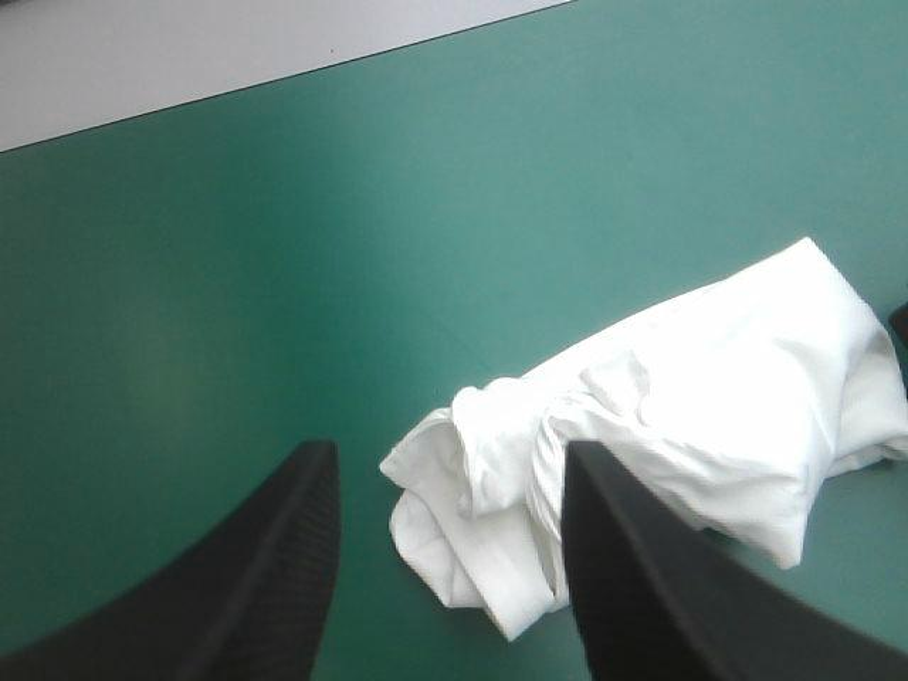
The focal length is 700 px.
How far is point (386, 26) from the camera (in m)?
0.59
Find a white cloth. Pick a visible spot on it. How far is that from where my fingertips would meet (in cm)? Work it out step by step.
Where the fingertips would meet: at (457, 490), depth ≈ 12.0 cm
White cloth: at (735, 447), depth ≈ 31.3 cm
Ahead = object depth - fingertip depth = 31.3 - 12.0 = 19.3 cm
Right of the fingertips ≈ 12.6 cm
Down from the fingertips ≈ 3.1 cm
Straight-line distance = sqrt(ahead^2 + right^2 + down^2) = sqrt(19.3^2 + 12.6^2 + 3.1^2) = 23.3 cm
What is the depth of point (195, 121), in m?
0.56
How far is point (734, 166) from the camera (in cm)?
50.1
